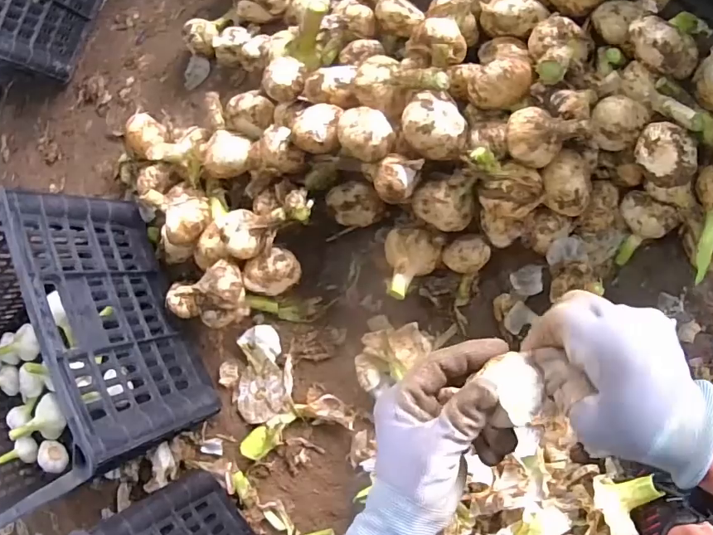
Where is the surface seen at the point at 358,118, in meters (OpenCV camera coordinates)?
(0.000, -0.130, 0.433)

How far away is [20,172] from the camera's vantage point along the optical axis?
73.2 centimetres

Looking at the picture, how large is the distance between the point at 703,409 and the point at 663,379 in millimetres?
33

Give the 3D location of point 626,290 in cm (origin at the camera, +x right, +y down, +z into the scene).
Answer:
(28.1, 1.8, 48.1)

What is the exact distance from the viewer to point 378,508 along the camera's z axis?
292 millimetres

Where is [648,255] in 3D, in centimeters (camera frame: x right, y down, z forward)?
(29.9, -1.9, 46.7)

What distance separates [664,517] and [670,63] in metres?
0.420

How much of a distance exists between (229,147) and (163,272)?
7.41 inches

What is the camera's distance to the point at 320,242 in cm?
56.4

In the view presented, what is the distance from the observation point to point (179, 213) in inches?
20.55

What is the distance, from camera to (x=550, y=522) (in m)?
0.411

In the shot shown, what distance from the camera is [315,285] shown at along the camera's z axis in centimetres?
56.6

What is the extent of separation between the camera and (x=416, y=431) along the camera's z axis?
0.291m

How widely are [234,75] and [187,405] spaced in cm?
38.9

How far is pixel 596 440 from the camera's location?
24.2 centimetres

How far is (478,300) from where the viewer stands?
511 mm

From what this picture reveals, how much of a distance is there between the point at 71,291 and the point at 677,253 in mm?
622
